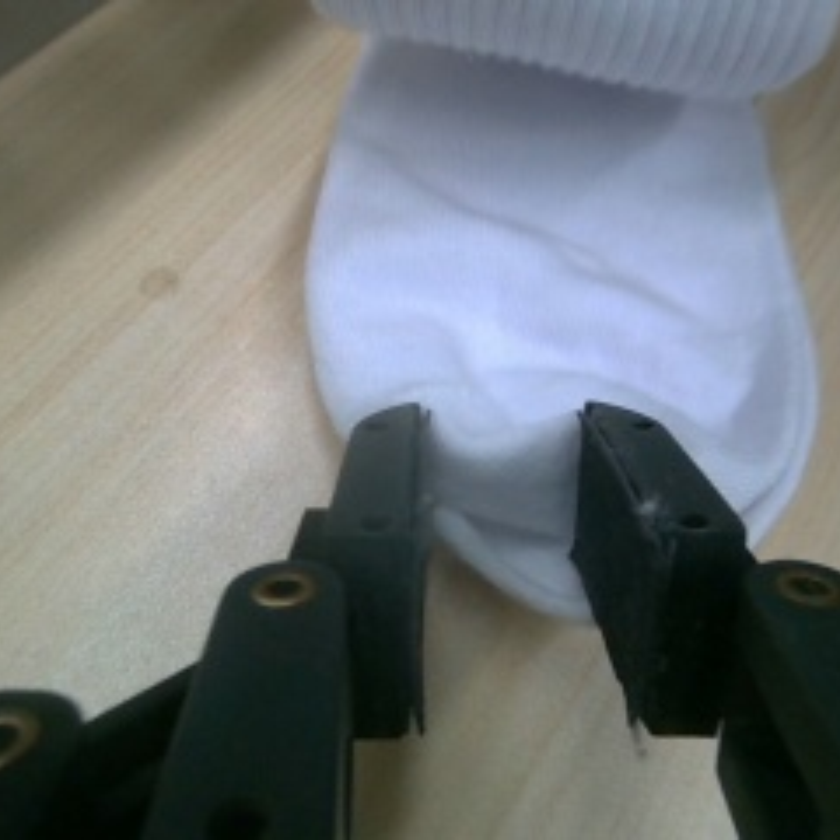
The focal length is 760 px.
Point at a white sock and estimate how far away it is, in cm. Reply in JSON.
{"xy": [551, 264], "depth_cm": 12.1}
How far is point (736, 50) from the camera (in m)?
0.118
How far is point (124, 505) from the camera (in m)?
0.112
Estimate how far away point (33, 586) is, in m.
0.105
